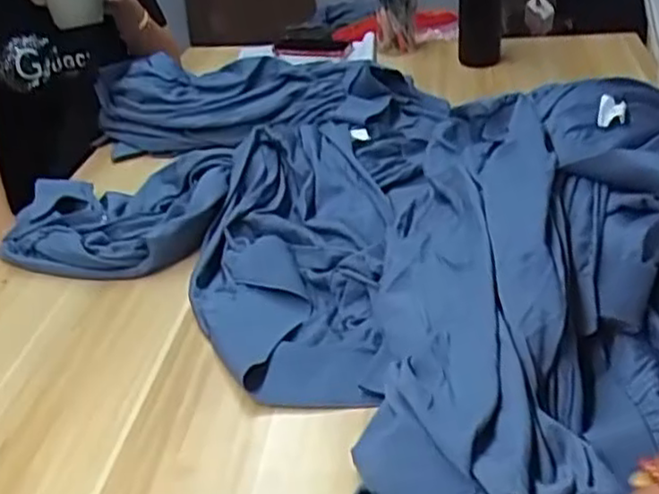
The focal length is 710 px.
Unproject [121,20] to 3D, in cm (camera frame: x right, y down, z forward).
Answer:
(-33.7, -36.7, 113.6)

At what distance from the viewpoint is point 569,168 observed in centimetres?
71.7

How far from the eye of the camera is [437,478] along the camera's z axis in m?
0.553

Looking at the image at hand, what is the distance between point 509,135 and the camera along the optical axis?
800 mm

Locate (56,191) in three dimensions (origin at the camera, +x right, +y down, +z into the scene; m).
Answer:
(-0.383, -0.077, 0.989)

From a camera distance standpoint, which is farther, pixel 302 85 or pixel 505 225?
pixel 302 85

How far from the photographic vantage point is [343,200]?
0.930m

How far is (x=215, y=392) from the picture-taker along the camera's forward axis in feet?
2.350

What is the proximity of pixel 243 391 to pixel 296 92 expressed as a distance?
1.866 ft

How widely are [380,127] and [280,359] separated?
18.48 inches

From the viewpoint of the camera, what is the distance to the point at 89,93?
3.748 ft

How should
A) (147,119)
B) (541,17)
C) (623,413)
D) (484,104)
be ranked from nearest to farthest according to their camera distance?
1. (623,413)
2. (484,104)
3. (147,119)
4. (541,17)

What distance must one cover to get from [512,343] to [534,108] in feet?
1.078

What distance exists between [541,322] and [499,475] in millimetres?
152

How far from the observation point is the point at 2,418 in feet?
2.259

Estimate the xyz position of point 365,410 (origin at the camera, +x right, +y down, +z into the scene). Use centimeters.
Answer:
(3.5, 15.7, 68.2)

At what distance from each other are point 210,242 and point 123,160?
34.5 centimetres

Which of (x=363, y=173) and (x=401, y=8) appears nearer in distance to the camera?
(x=363, y=173)

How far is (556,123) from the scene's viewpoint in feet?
2.598

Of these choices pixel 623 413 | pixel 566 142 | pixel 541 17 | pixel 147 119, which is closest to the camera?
pixel 623 413

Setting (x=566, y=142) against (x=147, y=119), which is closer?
(x=566, y=142)

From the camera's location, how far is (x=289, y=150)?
958 mm

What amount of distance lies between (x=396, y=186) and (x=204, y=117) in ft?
1.116
